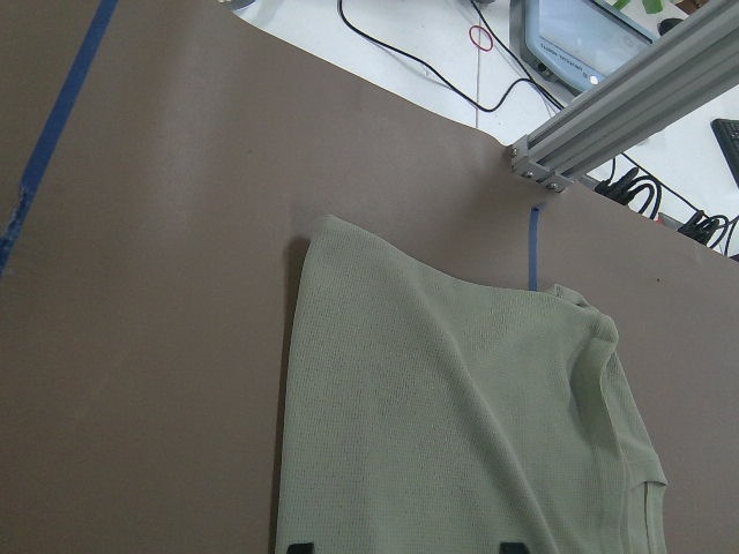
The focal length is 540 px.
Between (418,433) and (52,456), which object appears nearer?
(52,456)

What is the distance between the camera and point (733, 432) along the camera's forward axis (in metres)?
0.573

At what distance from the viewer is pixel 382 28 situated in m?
0.668

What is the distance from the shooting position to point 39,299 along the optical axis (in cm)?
30.2

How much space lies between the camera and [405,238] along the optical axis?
44.6 centimetres

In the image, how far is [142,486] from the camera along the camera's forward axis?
0.296 meters

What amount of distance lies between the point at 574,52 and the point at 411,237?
21.87 inches

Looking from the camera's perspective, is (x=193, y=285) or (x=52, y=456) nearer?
(x=52, y=456)

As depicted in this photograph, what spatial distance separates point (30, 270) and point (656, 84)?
44.8 cm

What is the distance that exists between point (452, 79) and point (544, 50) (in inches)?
6.95

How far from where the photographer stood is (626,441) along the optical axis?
1.602ft

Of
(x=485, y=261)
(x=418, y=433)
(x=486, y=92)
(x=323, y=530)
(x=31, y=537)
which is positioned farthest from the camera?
(x=486, y=92)

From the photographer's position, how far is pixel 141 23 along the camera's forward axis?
387 millimetres

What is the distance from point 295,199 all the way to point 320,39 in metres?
0.297

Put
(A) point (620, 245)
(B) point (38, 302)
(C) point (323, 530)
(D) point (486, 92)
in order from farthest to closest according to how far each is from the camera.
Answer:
(D) point (486, 92)
(A) point (620, 245)
(C) point (323, 530)
(B) point (38, 302)

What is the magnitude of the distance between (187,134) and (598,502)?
43.6 cm

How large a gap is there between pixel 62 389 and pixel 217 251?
123 millimetres

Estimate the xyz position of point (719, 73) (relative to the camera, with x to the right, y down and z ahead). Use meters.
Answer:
(0.251, -0.148, 0.383)

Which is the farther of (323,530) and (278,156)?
(278,156)

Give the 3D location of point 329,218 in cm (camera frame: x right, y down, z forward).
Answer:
(-3.0, -4.5, 39.7)

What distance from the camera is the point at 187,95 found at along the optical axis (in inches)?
15.24

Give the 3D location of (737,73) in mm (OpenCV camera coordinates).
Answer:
(262, -148, 380)

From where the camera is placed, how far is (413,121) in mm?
489
